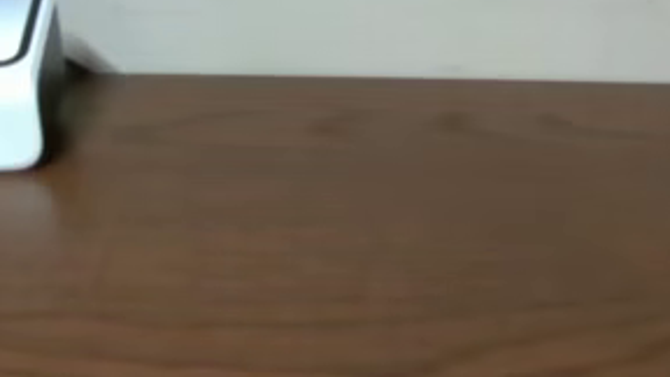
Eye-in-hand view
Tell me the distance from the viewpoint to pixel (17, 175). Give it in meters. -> 0.464 meters
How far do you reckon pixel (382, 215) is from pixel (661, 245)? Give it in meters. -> 0.154 meters
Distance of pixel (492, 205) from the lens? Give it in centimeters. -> 44.3 centimeters
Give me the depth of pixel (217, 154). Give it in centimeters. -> 48.8 centimeters
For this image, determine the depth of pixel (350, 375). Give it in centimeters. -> 32.4 centimeters
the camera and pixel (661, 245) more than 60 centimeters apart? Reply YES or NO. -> NO
